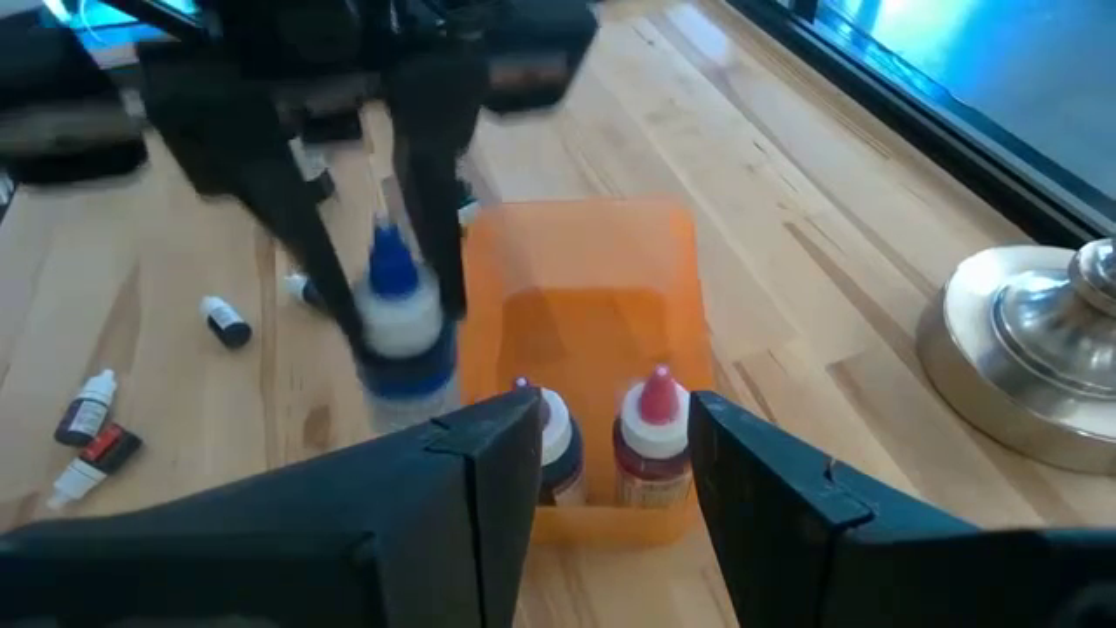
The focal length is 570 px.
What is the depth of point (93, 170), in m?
0.17
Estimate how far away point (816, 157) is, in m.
0.44
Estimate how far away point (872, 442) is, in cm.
29.1
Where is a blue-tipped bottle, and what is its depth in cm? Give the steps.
Location: (408, 372)
Edge pixels: (366, 330), (453, 322)
Apparent size = √((453 - 366)² + (330 - 322)²) = 87 px
Real size ≈ 2.8 cm
Distance = focal length × real size / apparent size = 570 × 2.8 / 87 = 18.3 cm
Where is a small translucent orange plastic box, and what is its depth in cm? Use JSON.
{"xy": [586, 313], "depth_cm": 35.4}
